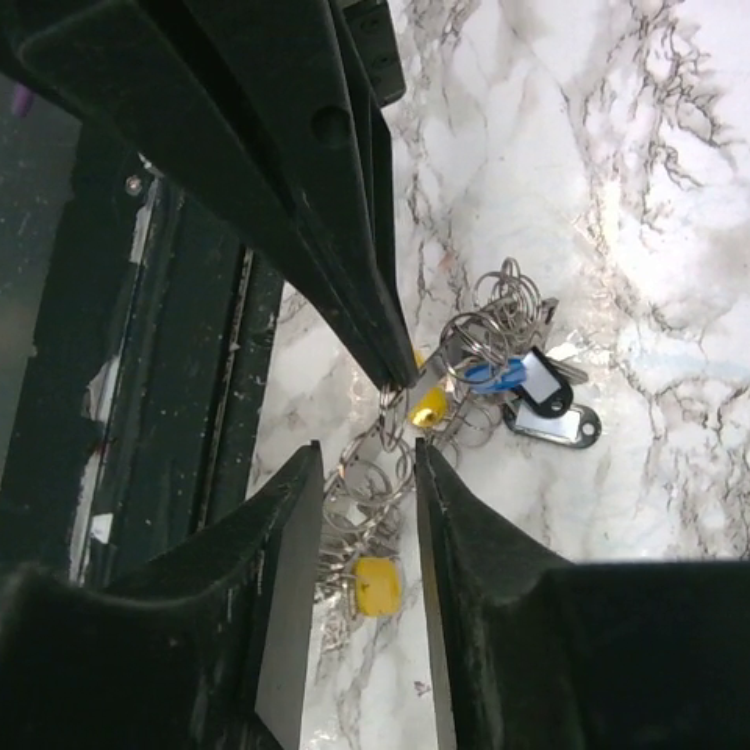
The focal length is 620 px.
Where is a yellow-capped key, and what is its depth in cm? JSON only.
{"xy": [377, 577], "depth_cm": 30.5}
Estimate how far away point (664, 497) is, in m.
0.29
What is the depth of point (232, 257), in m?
0.36
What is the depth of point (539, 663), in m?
0.04
